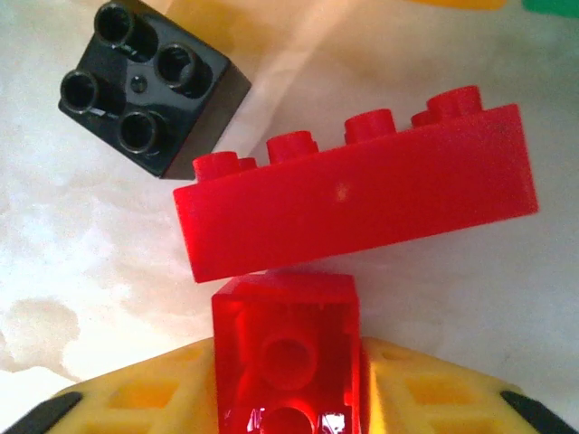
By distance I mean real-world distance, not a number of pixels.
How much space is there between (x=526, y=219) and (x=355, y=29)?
0.212ft

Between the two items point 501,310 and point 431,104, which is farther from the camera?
point 501,310

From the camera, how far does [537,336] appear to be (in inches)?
3.58

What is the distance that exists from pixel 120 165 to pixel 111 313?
4.5 cm

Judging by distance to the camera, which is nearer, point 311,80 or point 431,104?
point 431,104

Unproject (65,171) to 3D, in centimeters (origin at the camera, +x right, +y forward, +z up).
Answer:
(-6.7, 10.6, 1.5)

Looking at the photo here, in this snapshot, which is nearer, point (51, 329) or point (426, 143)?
point (426, 143)

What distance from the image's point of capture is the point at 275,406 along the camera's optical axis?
0.077 m

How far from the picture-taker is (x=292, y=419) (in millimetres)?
78

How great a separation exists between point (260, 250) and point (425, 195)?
3.1cm

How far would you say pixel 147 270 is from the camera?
105 mm

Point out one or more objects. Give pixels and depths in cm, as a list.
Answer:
- black brick (149, 86): 7.9 cm
- long red brick (362, 193): 6.4 cm
- small red brick (288, 326): 7.5 cm
- desk (73, 254): 10.8 cm

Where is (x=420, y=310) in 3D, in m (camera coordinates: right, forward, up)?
(0.035, 0.095, -0.024)

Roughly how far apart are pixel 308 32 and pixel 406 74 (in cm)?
2.7

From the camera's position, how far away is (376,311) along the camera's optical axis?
0.316ft

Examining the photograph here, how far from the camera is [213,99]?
80 mm

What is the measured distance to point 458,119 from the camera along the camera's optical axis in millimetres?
61

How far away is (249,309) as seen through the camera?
0.078 metres
